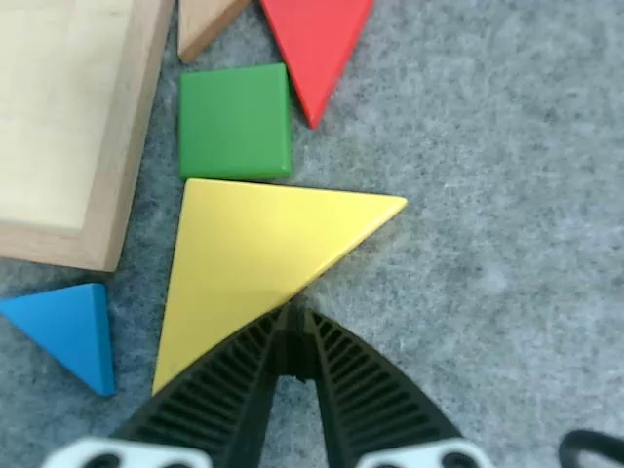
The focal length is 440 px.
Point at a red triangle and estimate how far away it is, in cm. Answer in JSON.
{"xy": [315, 44], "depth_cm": 14.1}
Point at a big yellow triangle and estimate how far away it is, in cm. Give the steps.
Position in the image: (257, 258)
Endpoints: (197, 179), (283, 302)
Size in the image = sqrt((283 - 197)^2 + (302 - 179)^2) = 150 px
Physical size ≈ 4.7 cm
Distance from the camera = focal length * physical size / size in the image = 440 * 4.7 / 150 = 13.8 cm
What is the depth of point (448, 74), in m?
0.144
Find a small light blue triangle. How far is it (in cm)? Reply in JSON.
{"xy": [67, 330], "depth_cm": 13.6}
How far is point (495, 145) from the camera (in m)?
0.140
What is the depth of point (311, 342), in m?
0.113
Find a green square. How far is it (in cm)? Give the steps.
Position in the image: (235, 121)
Endpoints: (177, 122), (288, 121)
Size in the image = sqrt((288 - 177)^2 + (122 - 121)^2) = 111 px
Physical size ≈ 3.6 cm
Distance from the camera = focal length * physical size / size in the image = 440 * 3.6 / 111 = 14.3 cm
